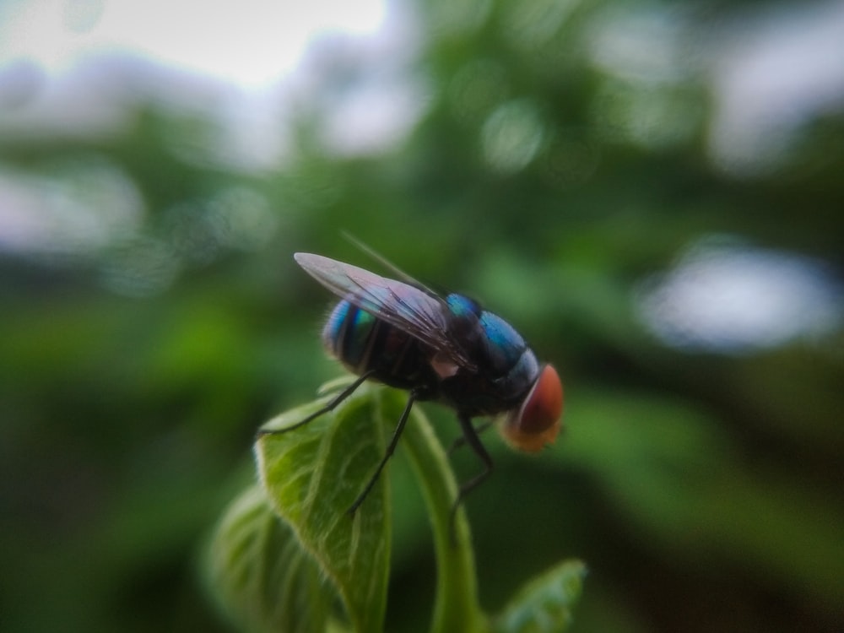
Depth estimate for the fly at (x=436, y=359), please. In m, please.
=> 0.04 meters
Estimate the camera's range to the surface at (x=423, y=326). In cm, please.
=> 4 centimeters
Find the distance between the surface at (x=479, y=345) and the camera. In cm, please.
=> 4 centimeters
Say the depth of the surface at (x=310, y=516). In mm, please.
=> 30 millimeters
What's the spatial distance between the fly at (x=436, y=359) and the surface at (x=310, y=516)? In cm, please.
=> 1 centimeter
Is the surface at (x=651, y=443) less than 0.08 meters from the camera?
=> yep
